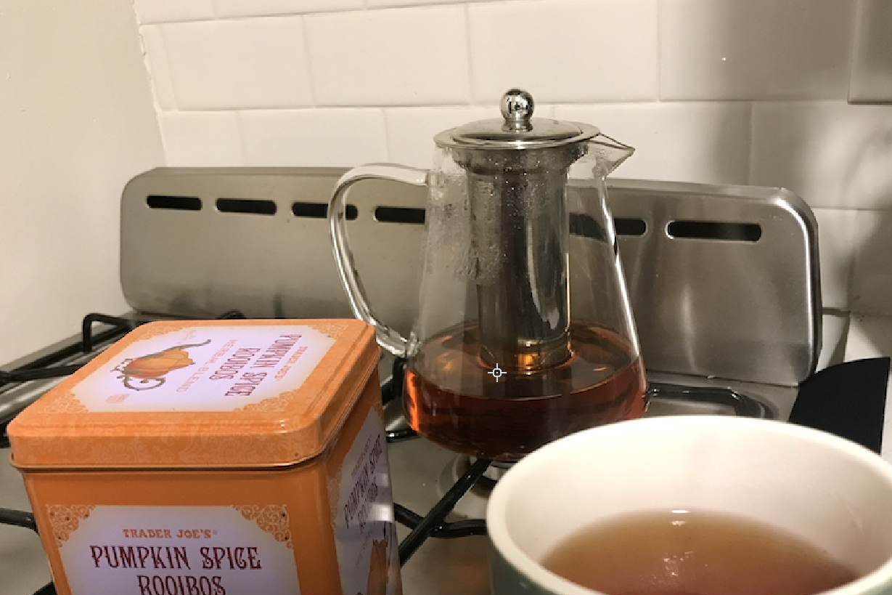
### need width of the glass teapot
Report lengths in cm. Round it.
15

